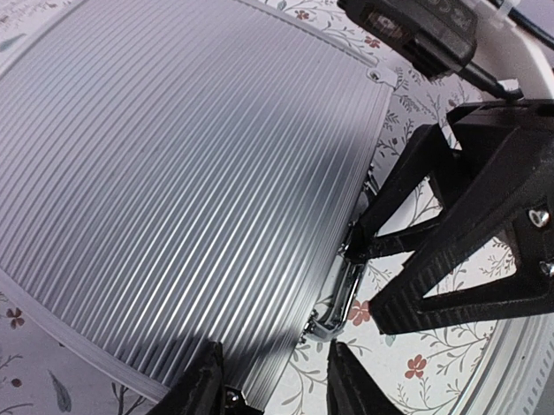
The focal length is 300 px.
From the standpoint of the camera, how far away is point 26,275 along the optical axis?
0.086 metres

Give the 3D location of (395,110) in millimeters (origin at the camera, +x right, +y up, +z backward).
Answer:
(102, 83, -237)

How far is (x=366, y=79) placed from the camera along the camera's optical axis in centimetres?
15.4

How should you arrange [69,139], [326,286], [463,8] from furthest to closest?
[326,286], [69,139], [463,8]

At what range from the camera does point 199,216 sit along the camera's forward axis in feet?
0.362

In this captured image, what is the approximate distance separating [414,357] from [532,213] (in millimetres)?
149

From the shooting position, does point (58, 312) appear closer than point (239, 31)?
Yes

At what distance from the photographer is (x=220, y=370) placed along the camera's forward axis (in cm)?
8.6

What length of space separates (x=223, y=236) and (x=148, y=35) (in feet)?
0.369

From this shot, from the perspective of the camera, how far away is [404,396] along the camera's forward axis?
6.49 inches

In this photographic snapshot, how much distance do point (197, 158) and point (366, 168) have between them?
75mm

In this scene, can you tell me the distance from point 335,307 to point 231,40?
163mm

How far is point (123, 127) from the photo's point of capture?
11.3 centimetres

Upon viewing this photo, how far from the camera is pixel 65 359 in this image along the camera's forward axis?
0.128 metres

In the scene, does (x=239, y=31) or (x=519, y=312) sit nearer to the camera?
(x=519, y=312)

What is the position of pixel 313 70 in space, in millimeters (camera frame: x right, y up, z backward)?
(19, 73, -147)

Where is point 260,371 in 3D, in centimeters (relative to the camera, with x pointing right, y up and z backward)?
(-0.6, -5.9, -9.8)

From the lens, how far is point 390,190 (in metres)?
0.142

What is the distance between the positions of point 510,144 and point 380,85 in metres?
0.097

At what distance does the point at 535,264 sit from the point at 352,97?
11.6 cm

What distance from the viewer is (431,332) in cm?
18.3

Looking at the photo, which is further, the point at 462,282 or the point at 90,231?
the point at 462,282

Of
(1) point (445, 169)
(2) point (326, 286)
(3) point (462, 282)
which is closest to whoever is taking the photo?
(1) point (445, 169)
